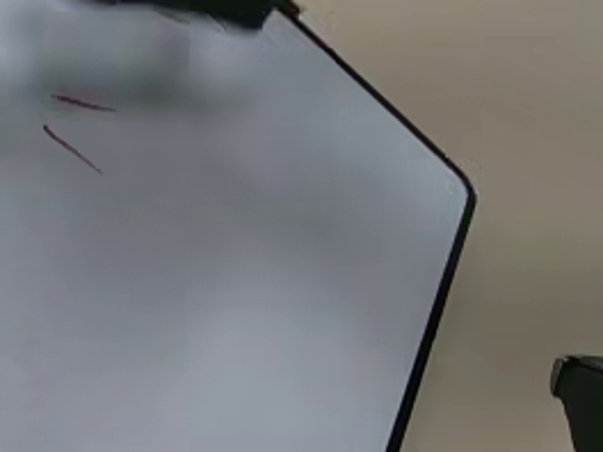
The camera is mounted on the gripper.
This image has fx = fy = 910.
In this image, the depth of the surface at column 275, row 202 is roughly 31 centimeters.
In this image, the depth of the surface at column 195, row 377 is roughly 24 centimeters.
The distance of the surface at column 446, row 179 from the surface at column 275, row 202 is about 10 centimeters.
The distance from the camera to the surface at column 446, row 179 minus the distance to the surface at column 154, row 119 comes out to 9 centimeters.
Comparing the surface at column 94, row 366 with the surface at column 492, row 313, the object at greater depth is the surface at column 492, row 313.
